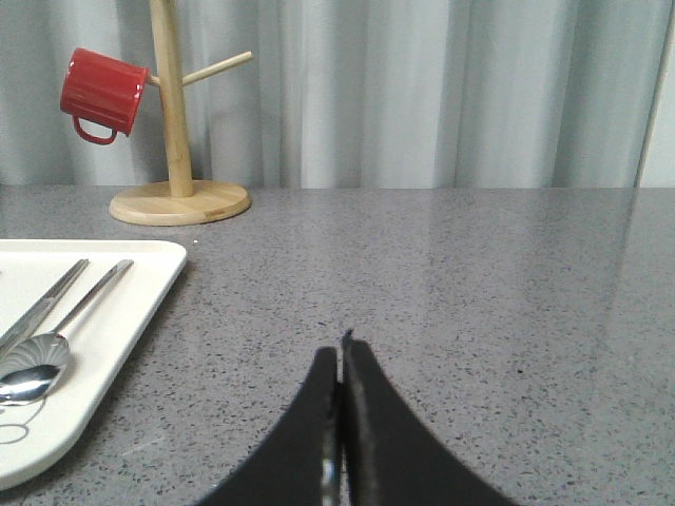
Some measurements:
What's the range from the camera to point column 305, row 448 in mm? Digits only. 74
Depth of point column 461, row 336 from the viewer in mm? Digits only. 334
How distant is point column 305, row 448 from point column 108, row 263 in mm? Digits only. 404
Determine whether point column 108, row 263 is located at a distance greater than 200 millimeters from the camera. yep
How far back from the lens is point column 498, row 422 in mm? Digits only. 259
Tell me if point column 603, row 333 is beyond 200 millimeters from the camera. yep
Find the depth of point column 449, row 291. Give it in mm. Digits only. 394
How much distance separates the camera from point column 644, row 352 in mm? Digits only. 321
